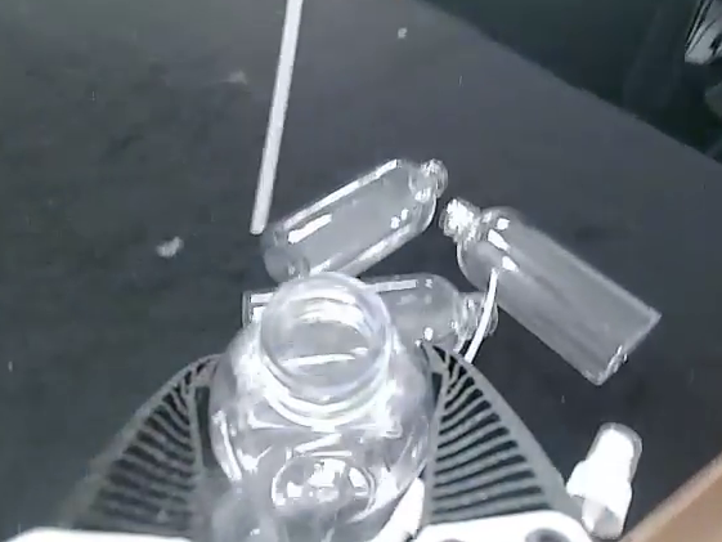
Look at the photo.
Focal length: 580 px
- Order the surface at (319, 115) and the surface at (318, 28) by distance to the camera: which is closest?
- the surface at (319, 115)
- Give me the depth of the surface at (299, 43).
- 386 mm
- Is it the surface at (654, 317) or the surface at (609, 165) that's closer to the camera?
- the surface at (654, 317)
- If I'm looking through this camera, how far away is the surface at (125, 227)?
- 274 mm
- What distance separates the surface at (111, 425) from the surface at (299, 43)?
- 272 mm
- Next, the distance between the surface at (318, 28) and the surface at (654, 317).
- 284 mm
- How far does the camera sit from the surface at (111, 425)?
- 221 mm
